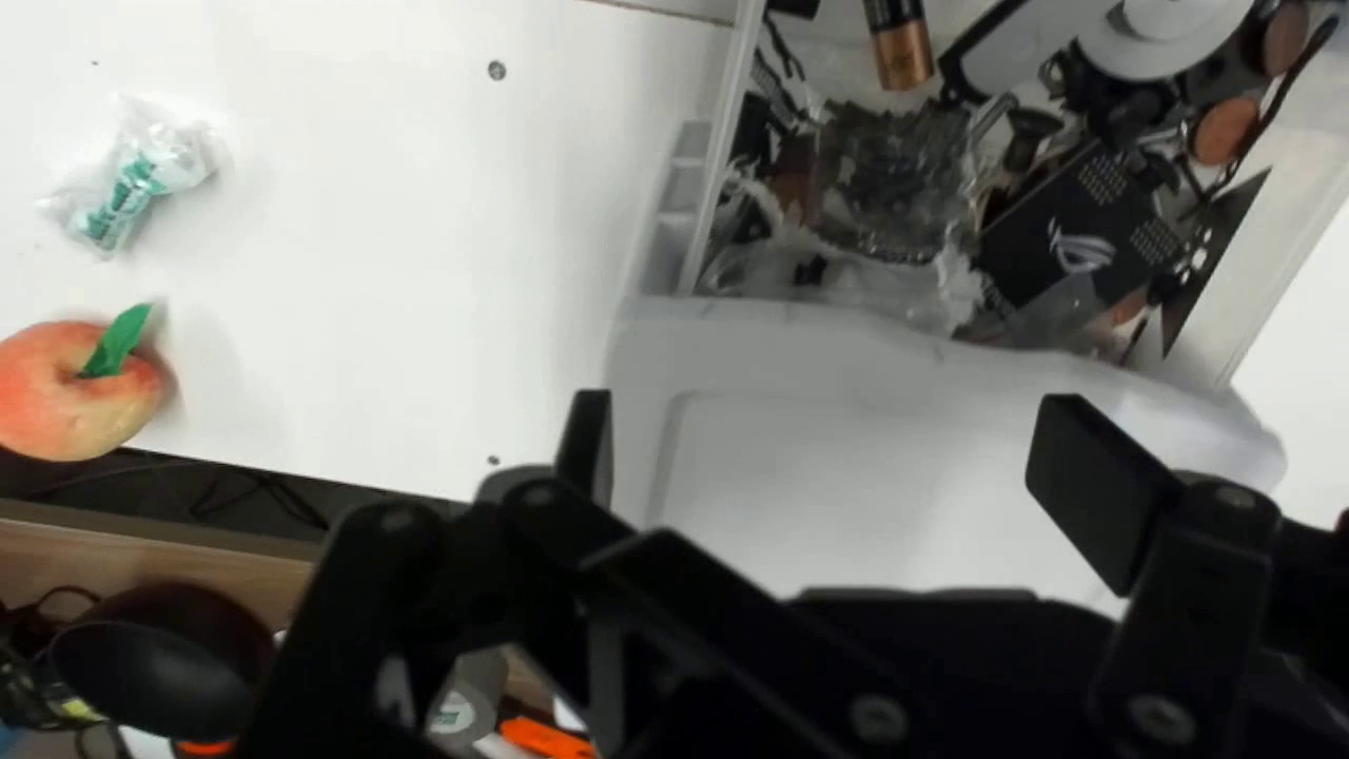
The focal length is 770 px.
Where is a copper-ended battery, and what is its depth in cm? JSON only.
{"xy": [901, 54], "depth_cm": 19.7}
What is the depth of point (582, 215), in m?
0.362
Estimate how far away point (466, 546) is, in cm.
11.1
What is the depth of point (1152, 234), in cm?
21.6
